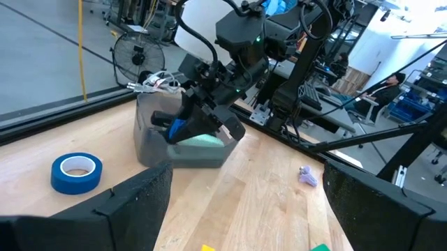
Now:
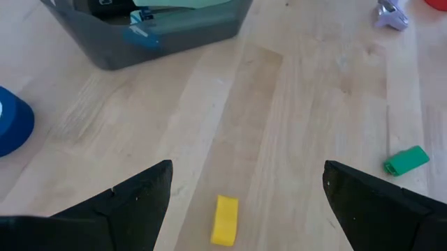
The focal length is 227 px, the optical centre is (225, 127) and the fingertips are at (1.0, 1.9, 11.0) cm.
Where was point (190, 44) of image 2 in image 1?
[195, 165]
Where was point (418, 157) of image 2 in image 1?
[324, 250]
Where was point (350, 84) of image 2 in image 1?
[285, 206]
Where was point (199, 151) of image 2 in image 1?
[192, 221]
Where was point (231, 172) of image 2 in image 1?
[210, 237]
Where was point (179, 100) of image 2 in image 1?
[183, 192]
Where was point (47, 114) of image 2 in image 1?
[107, 180]
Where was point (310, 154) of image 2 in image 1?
[260, 240]
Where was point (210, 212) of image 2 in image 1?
out of view
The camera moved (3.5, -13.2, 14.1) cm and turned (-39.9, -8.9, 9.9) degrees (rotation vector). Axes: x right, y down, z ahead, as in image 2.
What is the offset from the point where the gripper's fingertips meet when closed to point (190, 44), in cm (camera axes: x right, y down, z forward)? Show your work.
In image 1: (195, 165)
Lens distortion: small
Corrected for the turn = (195, 165) rotated by (39.9, 8.9, -9.9) degrees = (223, -3)
Parallax in y = -3 − 44 = -47 px
Pixels from centre = -3 − 127 = -130 px
Depth = (focal length × move down − pixels from centre × move ahead) ÷ parallax = (227 × (-13.2) − (-130) × 14.1) ÷ (-47) = (-2996.4 − (-1833)) ÷ (-47) = -1163.4 ÷ (-47) = 24.8 cm
Right of the camera = (x − centre x) × depth ÷ focal length = (190 − 225) × 24.8 ÷ 227 = -3.8 cm
Down from the camera = (y − centre y) × depth ÷ focal length = (44 − 127) × 24.8 ÷ 227 = -9.1 cm
From the fingertips = (right, down, depth) − fingertips = (-3.8, -9.1, 24.8) − (1.0, 1.9, 11.0) = (-4.8, -11.0, 13.8) cm
Would the fingertips close on that exact spot? no
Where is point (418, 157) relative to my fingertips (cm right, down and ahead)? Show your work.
In image 1: (324, 250)
Lens distortion: small
Corrected for the turn = (324, 250) rotated by (39.9, 8.9, -9.9) degrees = (365, 63)
Parallax in y = 63 − 157 = -94 px
Pixels from centre = 63 − 127 = -64 px
Depth = (focal length × move down − pixels from centre × move ahead) ÷ parallax = (227 × (-13.2) − (-64) × 14.1) ÷ (-94) = (-2996.4 − (-902.4)) ÷ (-94) = -2094 ÷ (-94) = 22.3 cm
Right of the camera ≈ 19.2 cm
Down from the camera ≈ 3.0 cm
From the fingertips = (right, down, depth) − fingertips = (19.2, 3.0, 22.3) − (1.0, 1.9, 11.0) = (18.2, 1.1, 11.3) cm
Would the fingertips close on that exact spot? no
